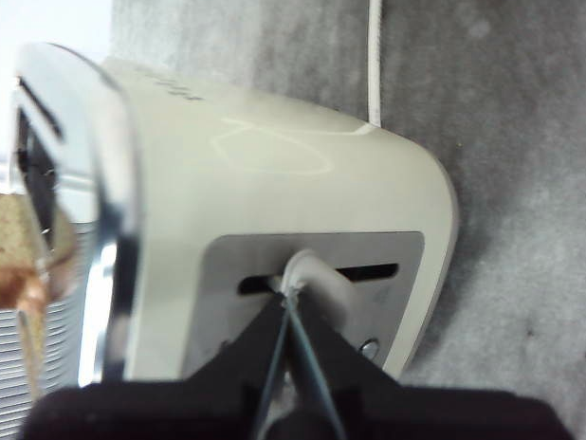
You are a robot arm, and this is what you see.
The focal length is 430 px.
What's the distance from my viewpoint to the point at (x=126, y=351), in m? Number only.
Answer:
0.118
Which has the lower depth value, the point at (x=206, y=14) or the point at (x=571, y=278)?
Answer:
point at (x=571, y=278)
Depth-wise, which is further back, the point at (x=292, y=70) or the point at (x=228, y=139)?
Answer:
point at (x=292, y=70)
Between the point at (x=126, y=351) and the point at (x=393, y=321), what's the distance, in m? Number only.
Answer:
0.118
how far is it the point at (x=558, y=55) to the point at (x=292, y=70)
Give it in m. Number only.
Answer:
0.186
